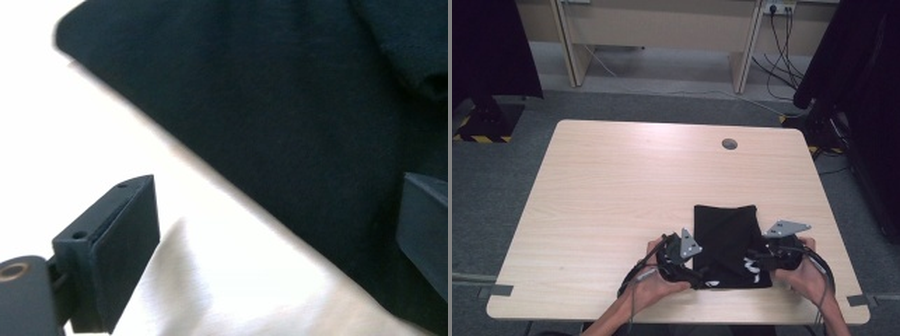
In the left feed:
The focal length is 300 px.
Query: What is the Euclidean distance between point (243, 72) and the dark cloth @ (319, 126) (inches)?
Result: The distance is about 1.9 in.
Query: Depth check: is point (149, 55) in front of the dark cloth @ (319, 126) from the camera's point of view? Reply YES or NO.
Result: NO
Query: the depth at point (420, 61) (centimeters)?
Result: It's roughly 11.8 cm from the lens.
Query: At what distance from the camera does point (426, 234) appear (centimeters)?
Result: That's 7.8 cm.
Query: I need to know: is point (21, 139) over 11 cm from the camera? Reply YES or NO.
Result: YES
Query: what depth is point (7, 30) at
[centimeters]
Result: Estimated at 18.9 cm.
